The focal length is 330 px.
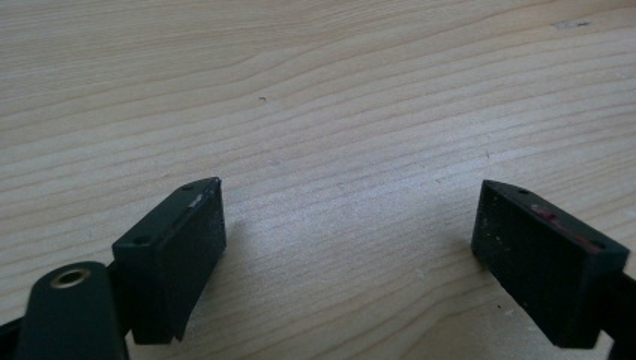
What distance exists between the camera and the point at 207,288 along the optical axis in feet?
0.317

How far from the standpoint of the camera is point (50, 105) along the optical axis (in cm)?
12.8

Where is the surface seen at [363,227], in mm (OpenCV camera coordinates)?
(15, 15, 105)

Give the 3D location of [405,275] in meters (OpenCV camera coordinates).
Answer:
(0.026, 0.029, 0.098)

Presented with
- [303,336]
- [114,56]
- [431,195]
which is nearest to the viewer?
[303,336]

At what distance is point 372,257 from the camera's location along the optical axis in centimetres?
10.1

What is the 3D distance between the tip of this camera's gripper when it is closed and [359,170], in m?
0.012

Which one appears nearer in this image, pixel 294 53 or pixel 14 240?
pixel 14 240

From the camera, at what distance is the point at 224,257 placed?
10.1 centimetres

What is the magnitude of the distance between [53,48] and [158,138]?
0.076 metres

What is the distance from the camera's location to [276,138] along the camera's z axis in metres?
0.122

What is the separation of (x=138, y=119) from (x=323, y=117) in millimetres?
71

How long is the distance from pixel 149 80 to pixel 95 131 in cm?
3.0

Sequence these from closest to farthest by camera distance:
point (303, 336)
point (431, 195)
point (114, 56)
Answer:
point (303, 336), point (431, 195), point (114, 56)

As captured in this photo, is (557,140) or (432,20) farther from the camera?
(432,20)

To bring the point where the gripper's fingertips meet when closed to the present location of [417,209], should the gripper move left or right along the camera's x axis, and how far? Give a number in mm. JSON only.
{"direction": "right", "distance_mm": 24}

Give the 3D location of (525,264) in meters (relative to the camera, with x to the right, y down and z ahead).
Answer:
(0.046, 0.019, 0.072)

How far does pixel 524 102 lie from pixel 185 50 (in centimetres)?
14.5

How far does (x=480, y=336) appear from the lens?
90 millimetres

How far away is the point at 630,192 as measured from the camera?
11.2 cm

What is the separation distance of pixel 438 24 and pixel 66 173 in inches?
6.58

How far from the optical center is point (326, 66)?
139 millimetres

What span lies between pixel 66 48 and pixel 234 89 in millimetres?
81

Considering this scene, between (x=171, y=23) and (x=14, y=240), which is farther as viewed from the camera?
(x=171, y=23)

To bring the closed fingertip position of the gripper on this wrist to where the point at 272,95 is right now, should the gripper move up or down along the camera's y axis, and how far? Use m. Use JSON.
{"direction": "up", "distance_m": 0.042}

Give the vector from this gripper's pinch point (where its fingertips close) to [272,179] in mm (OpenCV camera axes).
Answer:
(-26, -8, 0)

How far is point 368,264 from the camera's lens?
0.328ft
